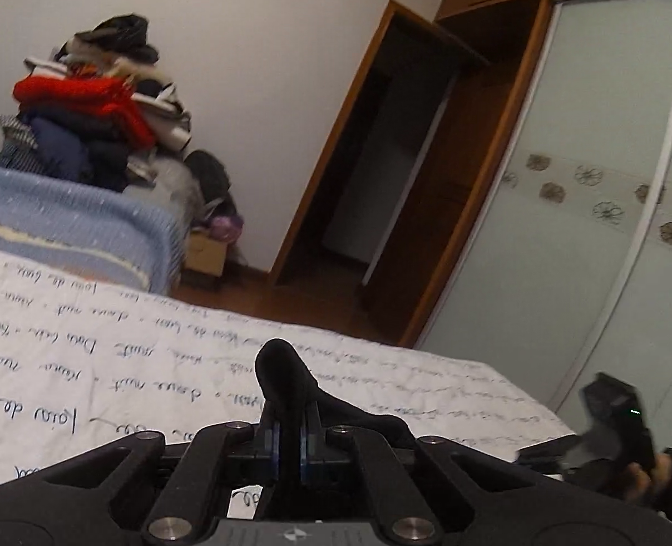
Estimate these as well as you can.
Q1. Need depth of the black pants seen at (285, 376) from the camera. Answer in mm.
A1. Approximately 121 millimeters

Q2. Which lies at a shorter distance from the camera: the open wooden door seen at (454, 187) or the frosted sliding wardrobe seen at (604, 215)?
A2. The frosted sliding wardrobe

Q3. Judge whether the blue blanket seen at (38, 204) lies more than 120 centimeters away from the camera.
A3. Nope

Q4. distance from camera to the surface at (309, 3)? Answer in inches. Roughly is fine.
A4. Approximately 83 inches

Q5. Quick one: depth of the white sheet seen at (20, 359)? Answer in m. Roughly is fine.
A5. Approximately 0.30 meters

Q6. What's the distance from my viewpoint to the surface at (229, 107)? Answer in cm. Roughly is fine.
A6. Approximately 219 centimeters

